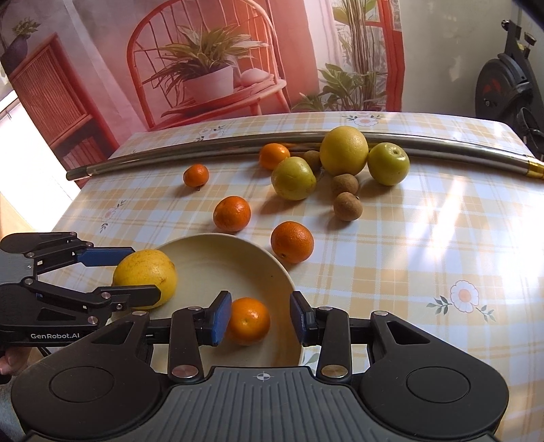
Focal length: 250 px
Is the orange at column 248, row 321 set back farther from the camera than the cream plate at column 221, row 269?
a) Yes
b) No
Answer: b)
Camera distance of point column 163, row 306?
a) 8cm
b) 5cm
c) 21cm
d) 13cm
Answer: c)
Which sits in front relative to the camera, point column 276, row 361 or point column 289, row 249?
a) point column 276, row 361
b) point column 289, row 249
Answer: a)
Who is nearer to the camera, point column 168, row 155 or point column 439, row 323?
a) point column 168, row 155
b) point column 439, row 323
Answer: b)
